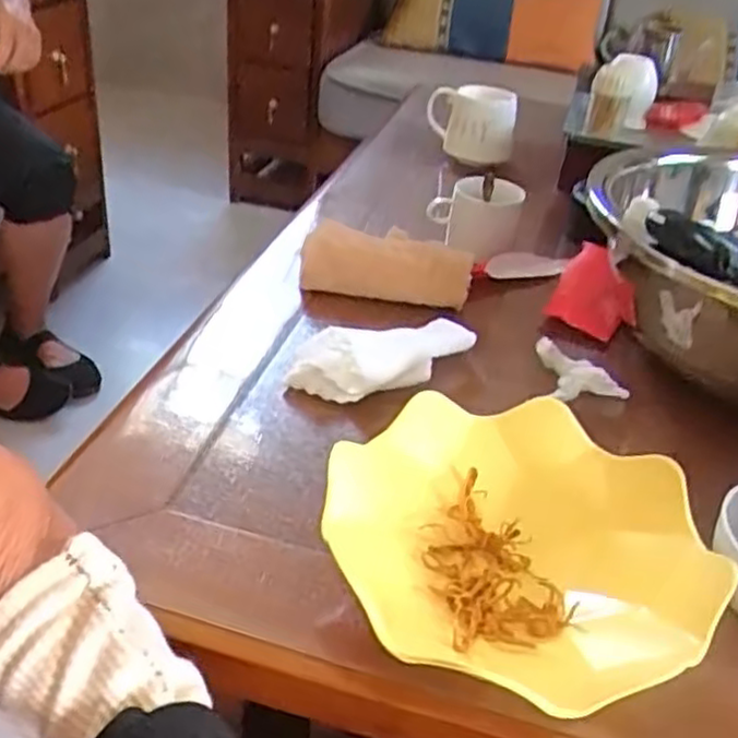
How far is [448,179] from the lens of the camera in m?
1.202

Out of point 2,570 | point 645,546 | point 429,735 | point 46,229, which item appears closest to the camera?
point 2,570

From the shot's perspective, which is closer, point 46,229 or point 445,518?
point 445,518

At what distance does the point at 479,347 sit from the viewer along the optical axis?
65.0cm

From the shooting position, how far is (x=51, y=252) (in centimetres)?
122.8

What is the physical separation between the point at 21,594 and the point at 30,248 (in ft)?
3.497

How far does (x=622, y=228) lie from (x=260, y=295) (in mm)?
541

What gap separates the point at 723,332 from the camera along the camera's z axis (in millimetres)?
590

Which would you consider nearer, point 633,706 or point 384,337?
point 633,706

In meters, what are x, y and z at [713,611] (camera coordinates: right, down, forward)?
(0.163, 0.115, 0.367)

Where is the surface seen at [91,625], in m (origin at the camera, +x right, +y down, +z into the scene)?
(-0.103, 0.095, 0.286)

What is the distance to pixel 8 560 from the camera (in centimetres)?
29.8

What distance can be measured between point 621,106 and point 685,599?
2.432ft

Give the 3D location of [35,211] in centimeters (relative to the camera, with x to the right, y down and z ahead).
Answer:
(-51.6, -24.4, 119.8)

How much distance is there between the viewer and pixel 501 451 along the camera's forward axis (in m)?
0.477

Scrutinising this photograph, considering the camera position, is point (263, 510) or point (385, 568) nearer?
point (385, 568)

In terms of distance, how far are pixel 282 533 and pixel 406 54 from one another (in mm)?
2098

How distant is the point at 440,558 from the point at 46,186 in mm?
1017

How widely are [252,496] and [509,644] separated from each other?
17.7 cm

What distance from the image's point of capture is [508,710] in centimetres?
37.5

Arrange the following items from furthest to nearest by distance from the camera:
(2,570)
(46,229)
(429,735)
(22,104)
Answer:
(22,104)
(46,229)
(429,735)
(2,570)

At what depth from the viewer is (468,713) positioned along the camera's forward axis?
371 mm

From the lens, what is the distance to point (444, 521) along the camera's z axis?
17.60 inches
